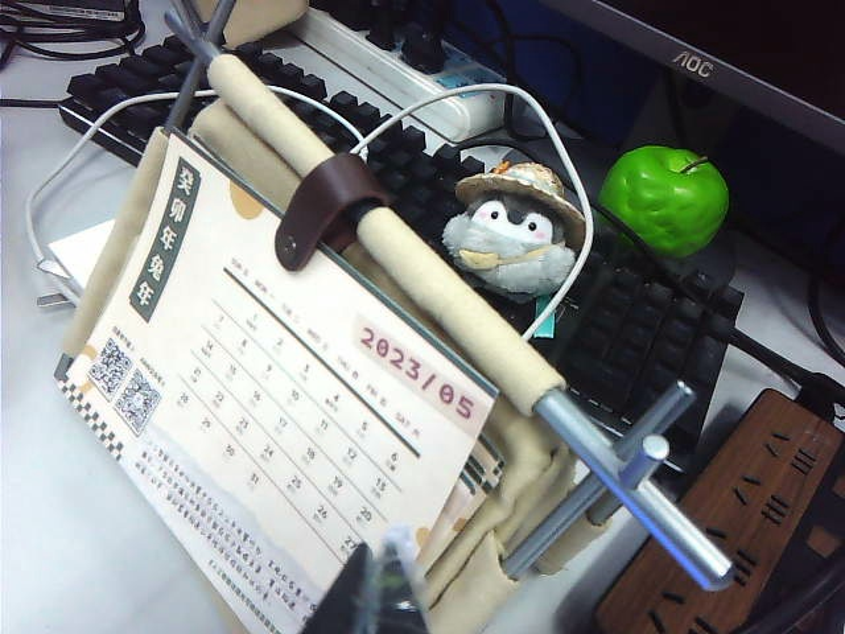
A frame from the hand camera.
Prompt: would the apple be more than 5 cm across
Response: yes

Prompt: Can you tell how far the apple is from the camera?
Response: 38.1 cm

